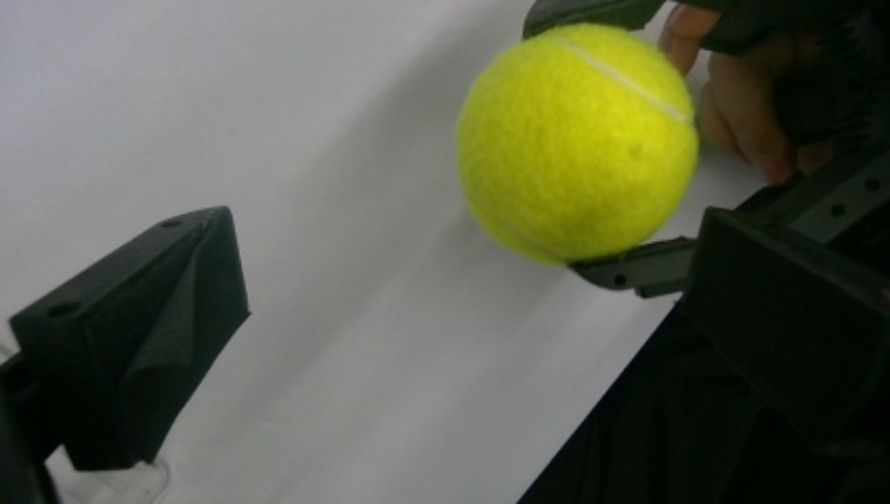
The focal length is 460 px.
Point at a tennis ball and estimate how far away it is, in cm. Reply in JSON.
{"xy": [576, 135], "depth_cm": 10.4}
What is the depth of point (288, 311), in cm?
18.7
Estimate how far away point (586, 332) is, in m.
0.217
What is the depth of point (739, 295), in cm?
7.6
